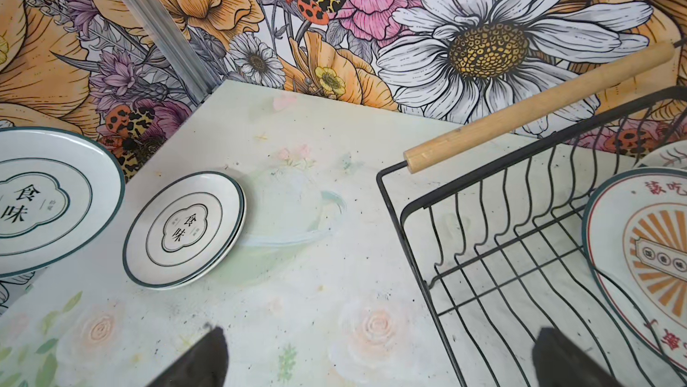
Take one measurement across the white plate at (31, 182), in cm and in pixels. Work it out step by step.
Actual size: about 16.5 cm
Edges: (33, 127), (33, 270)
Size in pixels = 270 - 127 = 143 px
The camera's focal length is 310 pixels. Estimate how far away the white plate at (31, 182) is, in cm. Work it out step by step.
Depth = focal length * actual size / size in pixels = 310 * 16.5 / 143 = 35.8 cm
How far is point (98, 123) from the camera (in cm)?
58.2
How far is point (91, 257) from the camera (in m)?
0.498
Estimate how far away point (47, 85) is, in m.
0.509
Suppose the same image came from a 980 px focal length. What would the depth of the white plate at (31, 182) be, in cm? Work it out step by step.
Depth = focal length * actual size / size in pixels = 980 * 16.5 / 143 = 113.1 cm
